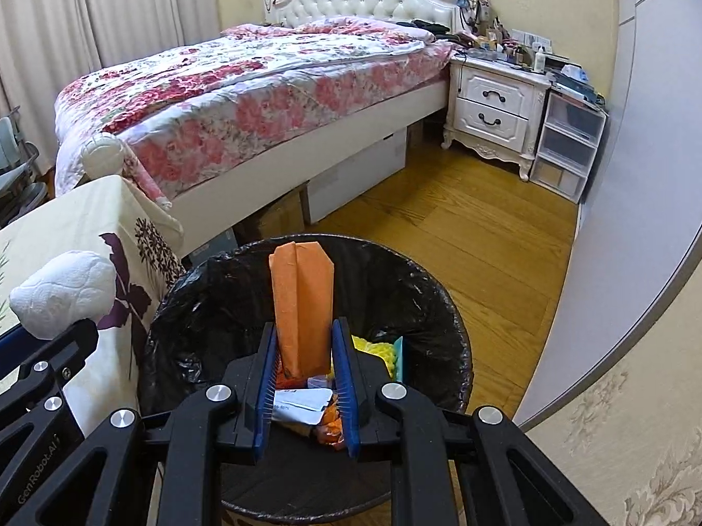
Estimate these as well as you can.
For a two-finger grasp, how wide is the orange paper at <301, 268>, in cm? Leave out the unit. 2.1
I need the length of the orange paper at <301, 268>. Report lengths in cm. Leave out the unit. 4.8
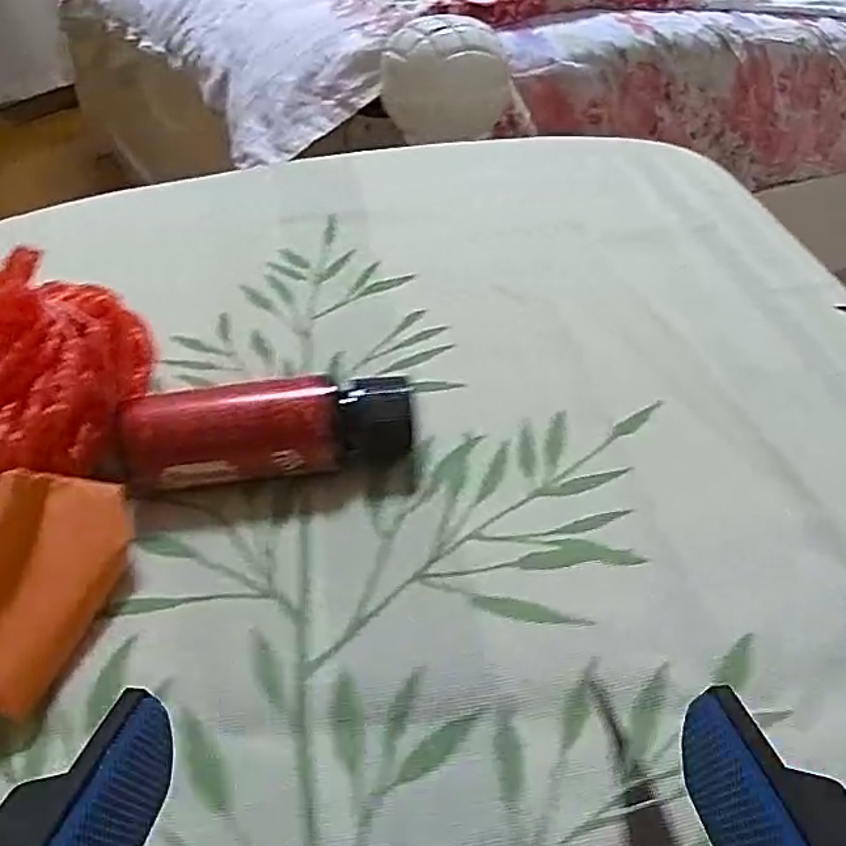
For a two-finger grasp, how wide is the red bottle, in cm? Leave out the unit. 2.2
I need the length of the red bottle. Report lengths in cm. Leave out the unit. 6.9
